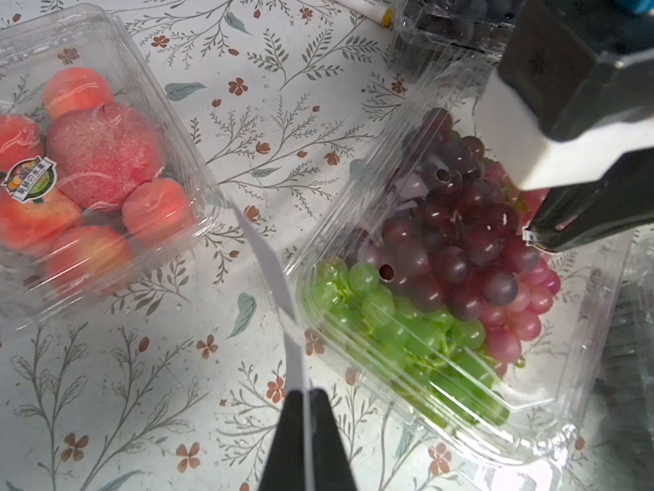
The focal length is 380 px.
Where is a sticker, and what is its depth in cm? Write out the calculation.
Position in the image: (33, 174)
Edge pixels: (26, 160), (37, 200)
Apparent span = √((37 − 26)² + (200 − 160)²) = 41 px
True span ≈ 2.1 cm
Distance from the camera = focal length × true span / apparent span = 380 × 2.1 / 41 = 19.5 cm
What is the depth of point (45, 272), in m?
0.210
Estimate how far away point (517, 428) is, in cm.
23.8
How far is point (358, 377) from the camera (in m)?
0.241
